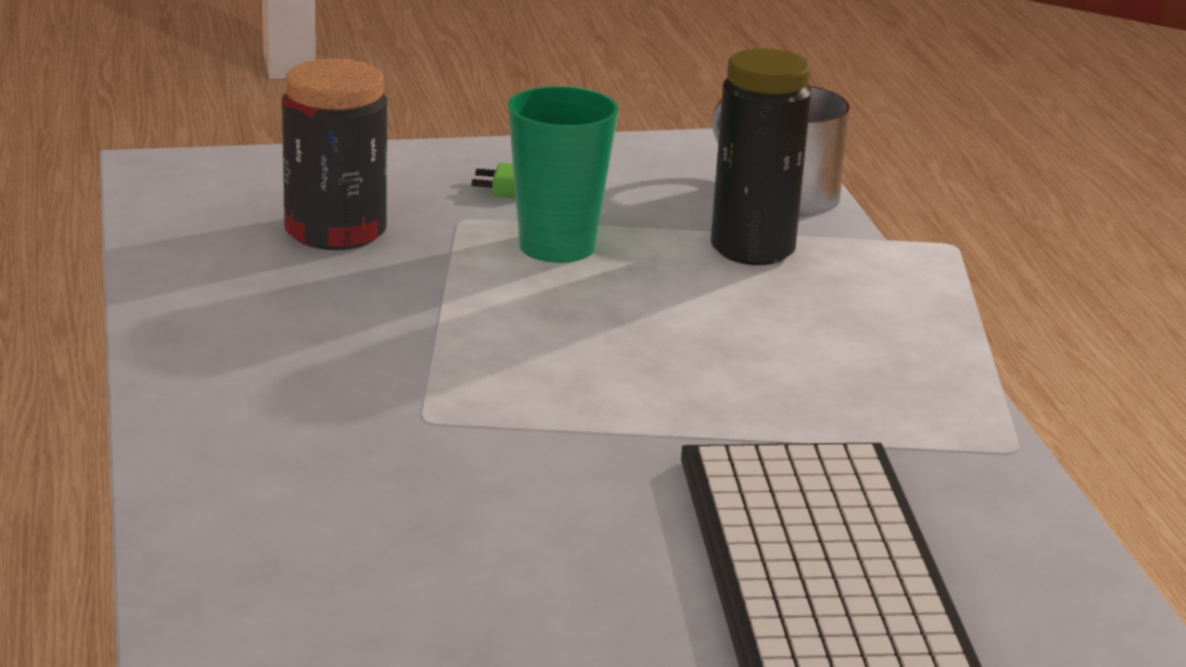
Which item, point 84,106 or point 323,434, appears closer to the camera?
point 323,434

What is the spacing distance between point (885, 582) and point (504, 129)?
259.2cm

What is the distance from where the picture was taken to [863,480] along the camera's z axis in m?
1.350

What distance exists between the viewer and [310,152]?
5.280 ft

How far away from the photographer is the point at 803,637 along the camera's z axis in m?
1.200

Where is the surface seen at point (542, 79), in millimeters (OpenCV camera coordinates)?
(-92, -465, 4000)

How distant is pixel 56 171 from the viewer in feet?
11.546

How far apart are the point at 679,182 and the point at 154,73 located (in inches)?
91.56

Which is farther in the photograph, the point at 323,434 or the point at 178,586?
the point at 323,434

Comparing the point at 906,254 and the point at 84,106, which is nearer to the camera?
the point at 906,254

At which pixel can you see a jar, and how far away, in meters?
[334, 154], 1.608 meters

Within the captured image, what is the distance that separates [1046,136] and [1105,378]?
2.994 feet

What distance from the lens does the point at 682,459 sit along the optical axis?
1385 mm

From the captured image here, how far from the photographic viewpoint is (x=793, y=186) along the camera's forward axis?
5.361 feet

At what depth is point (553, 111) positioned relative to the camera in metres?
1.659

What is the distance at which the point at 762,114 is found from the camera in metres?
1.597

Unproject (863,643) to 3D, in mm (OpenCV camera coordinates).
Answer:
(147, 169, 1194)

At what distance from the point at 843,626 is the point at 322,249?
1.977ft
